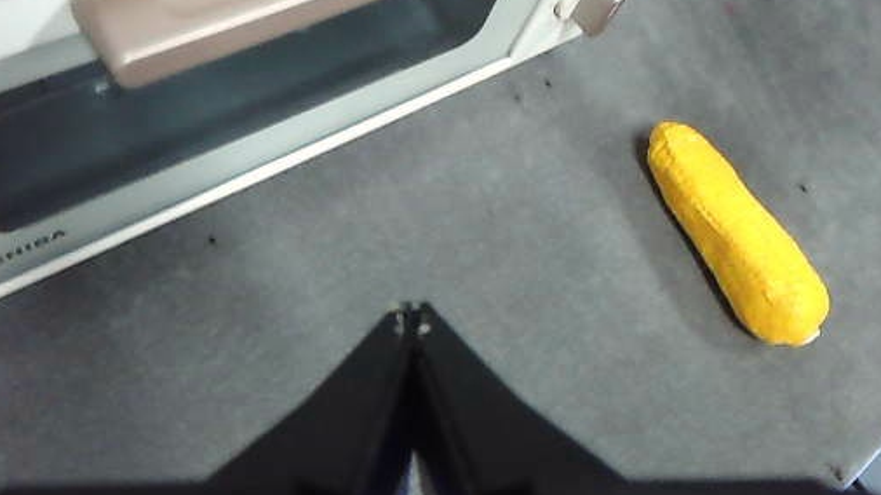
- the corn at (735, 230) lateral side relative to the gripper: Right
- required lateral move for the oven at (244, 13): Left
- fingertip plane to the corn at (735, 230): 0.26 m
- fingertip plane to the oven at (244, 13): 0.10 m
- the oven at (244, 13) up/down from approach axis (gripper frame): 0.04 m up
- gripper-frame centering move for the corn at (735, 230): 0.16 m right, then 0.10 m down
